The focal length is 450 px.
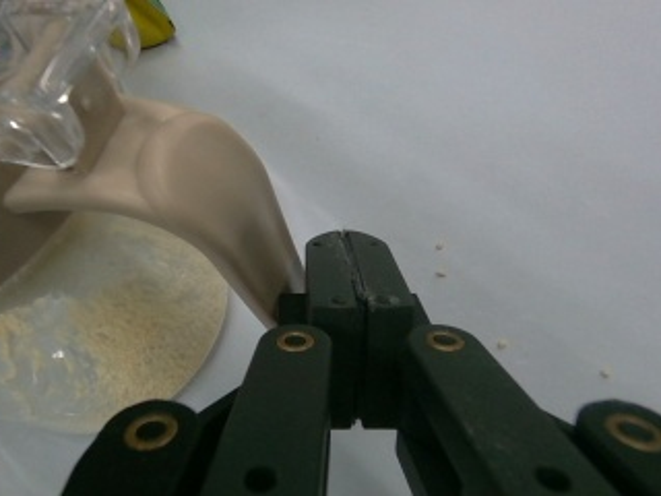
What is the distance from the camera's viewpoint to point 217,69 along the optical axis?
202mm

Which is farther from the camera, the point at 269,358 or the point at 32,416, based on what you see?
the point at 32,416

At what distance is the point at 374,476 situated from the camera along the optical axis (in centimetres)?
11.8

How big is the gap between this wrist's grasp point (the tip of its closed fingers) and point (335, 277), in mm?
29

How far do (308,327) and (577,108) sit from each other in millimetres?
153

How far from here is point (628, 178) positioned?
0.156 m

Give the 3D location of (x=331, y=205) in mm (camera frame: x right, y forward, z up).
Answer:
(0, 161, 15)

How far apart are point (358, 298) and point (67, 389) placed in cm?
10.9

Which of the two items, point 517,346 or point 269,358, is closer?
point 269,358

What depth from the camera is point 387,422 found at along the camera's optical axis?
0.077 metres

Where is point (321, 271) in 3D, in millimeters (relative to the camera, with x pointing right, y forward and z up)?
(-2, 86, -5)

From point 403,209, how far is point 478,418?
0.356 ft

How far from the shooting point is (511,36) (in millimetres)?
196

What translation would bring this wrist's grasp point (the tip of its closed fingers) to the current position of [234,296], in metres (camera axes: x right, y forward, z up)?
(-0.035, 0.034, -0.010)

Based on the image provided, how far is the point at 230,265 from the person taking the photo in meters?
0.081

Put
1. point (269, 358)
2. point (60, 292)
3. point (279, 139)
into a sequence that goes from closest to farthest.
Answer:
point (269, 358) < point (60, 292) < point (279, 139)

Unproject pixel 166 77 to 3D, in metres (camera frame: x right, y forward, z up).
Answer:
(-0.076, 0.203, 0.079)

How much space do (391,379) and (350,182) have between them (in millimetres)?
100

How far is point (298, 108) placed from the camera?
18.6cm

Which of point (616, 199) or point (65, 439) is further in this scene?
point (616, 199)

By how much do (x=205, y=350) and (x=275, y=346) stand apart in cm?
7.7

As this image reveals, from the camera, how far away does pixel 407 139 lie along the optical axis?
0.565 ft

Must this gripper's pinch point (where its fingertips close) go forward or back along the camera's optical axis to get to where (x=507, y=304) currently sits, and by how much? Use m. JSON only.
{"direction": "forward", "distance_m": 0.025}

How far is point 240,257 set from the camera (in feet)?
0.269

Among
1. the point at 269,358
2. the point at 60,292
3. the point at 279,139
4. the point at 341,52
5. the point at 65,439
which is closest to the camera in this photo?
the point at 269,358

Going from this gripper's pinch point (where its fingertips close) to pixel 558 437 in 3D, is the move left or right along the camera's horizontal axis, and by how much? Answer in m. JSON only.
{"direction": "right", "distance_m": 0.023}

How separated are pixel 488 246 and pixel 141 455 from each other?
125 millimetres
